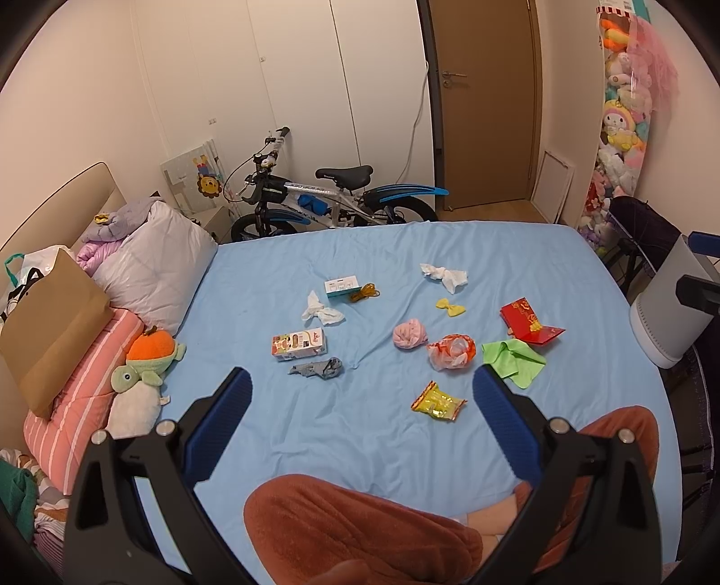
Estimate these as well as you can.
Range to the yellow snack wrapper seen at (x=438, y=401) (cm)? Around 45.6 centimeters
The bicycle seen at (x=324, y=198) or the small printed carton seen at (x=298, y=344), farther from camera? The bicycle
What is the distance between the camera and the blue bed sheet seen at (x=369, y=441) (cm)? Around 44.4 centimeters
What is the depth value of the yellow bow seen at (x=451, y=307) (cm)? Around 62.6 centimeters
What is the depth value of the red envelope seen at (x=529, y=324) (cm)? Around 55.2 centimeters
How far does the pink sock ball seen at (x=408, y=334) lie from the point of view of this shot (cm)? Around 55.8 centimeters
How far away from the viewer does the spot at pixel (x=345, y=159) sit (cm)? Around 133.1 centimeters
